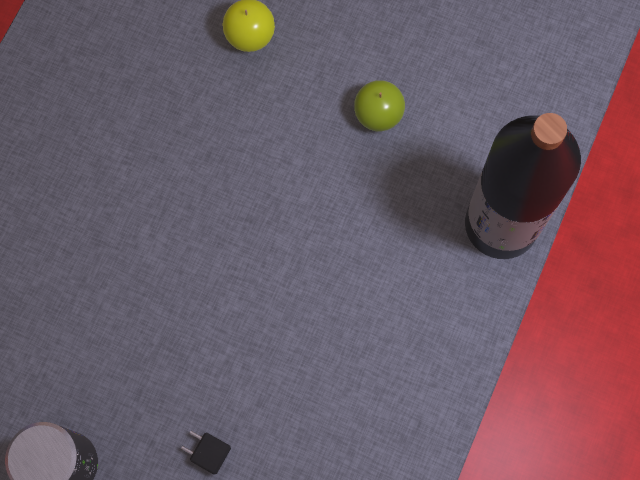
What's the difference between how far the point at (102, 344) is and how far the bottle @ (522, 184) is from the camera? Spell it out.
twenty-two centimetres
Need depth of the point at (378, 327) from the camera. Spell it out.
one hundred twenty-five centimetres
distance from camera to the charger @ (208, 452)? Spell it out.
one hundred twenty centimetres
